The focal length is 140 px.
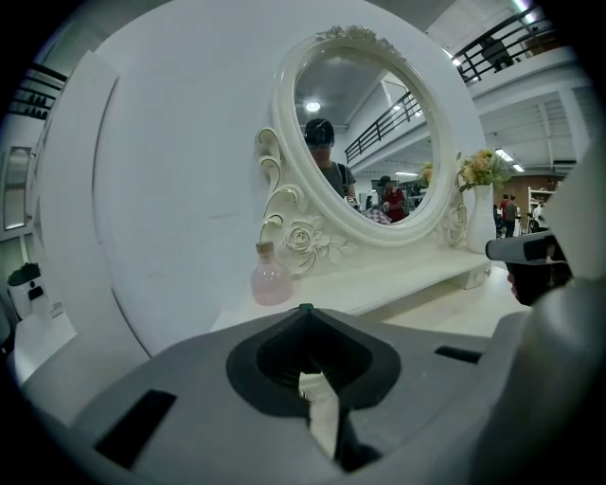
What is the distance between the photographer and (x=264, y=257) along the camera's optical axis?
0.767 ft

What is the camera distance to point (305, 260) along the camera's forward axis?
11.69 inches

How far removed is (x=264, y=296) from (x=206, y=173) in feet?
1.00

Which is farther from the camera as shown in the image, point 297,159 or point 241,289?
point 241,289

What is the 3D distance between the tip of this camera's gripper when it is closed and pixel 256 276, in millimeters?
152

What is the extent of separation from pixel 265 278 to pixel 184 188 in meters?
0.30

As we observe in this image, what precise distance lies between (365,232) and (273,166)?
0.765ft

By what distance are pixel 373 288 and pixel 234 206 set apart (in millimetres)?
340

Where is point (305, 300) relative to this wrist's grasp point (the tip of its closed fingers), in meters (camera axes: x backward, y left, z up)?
(-0.122, 0.008, -0.052)

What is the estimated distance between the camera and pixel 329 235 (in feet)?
0.99

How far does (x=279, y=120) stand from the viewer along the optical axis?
234 mm

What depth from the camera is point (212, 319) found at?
0.34 meters

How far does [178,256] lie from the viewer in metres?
0.31

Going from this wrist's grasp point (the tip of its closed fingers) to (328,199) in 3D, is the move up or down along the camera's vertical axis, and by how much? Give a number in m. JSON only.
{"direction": "up", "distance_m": 0.132}

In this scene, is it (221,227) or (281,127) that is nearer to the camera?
(281,127)

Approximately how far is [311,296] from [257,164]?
0.30 metres

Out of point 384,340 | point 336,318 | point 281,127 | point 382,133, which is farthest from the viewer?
point 382,133

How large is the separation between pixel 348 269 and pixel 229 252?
0.945 ft

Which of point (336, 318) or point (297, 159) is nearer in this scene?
point (336, 318)

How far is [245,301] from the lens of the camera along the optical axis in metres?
0.24

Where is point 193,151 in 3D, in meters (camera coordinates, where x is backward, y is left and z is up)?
(-0.262, 0.271, 0.215)

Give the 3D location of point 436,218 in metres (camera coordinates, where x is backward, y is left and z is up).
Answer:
(-0.311, -0.365, 0.058)

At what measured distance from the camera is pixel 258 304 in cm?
23.0

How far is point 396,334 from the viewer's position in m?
0.05

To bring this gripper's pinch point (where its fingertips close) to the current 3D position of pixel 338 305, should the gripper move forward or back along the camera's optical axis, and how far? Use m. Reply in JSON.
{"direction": "forward", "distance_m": 0.100}

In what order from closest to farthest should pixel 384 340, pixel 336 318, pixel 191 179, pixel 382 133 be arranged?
pixel 384 340 → pixel 336 318 → pixel 191 179 → pixel 382 133

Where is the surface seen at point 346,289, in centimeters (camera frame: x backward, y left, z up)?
(-25.5, -7.7, -9.4)
